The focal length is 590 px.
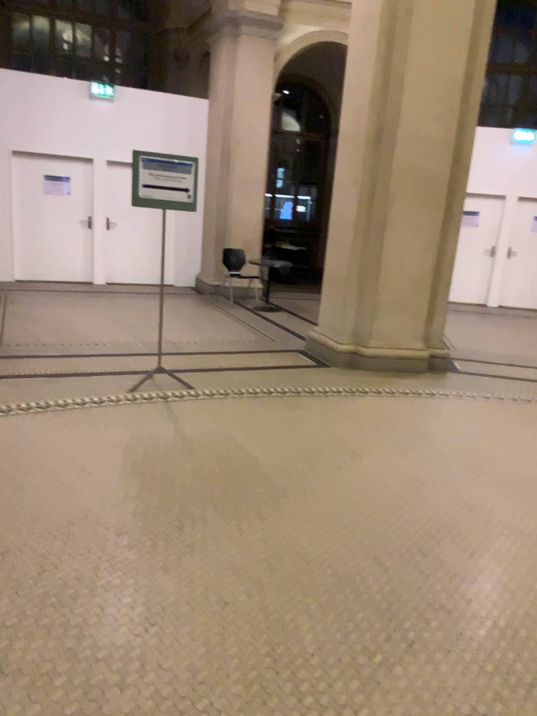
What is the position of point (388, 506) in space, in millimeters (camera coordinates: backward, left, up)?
(-3143, -646, -831)

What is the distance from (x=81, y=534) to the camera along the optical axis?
2686mm

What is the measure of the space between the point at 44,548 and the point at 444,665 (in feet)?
5.52

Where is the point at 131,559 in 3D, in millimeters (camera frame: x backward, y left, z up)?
(-2527, 582, -895)

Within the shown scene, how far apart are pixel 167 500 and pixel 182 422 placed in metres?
1.15

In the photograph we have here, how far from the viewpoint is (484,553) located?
278cm

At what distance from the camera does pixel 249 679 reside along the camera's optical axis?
1.94m

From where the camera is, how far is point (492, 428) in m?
4.50

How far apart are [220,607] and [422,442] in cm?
225

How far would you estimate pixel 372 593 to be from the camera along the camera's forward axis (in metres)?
2.42

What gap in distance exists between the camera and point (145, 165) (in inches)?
174

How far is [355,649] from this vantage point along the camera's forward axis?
2104 mm

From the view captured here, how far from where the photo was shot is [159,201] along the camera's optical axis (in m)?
4.48

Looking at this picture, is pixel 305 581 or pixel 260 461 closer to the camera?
pixel 305 581

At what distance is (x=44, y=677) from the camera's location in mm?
1868

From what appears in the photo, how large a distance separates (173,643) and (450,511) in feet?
5.57

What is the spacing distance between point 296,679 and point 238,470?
1.56 m

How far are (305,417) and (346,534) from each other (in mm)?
1647

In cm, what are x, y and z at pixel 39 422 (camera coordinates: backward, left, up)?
(-394, 152, -48)
